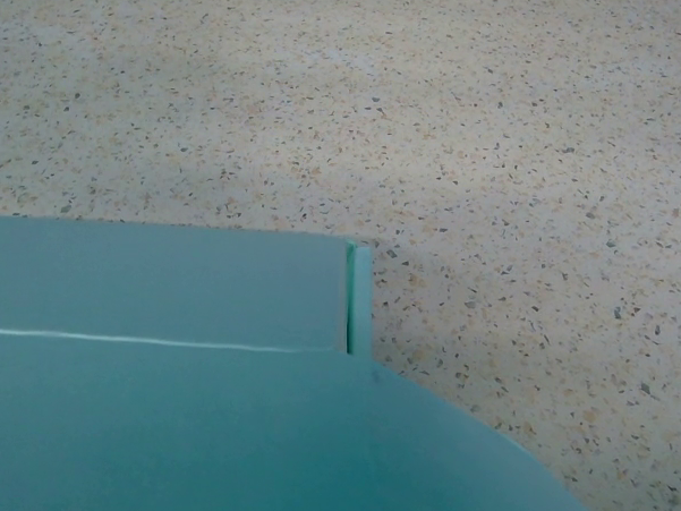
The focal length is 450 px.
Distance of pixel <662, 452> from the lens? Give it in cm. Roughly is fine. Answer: Its depth is about 16cm.
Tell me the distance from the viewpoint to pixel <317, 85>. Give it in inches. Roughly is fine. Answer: Maybe 10in.
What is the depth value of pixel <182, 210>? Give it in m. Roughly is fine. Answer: I'd say 0.21m.
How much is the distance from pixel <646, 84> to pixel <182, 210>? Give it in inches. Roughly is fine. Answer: Estimated: 11in.
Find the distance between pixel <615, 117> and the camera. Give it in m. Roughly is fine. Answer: It's roughly 0.25m from the lens.
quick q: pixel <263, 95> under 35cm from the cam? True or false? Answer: true
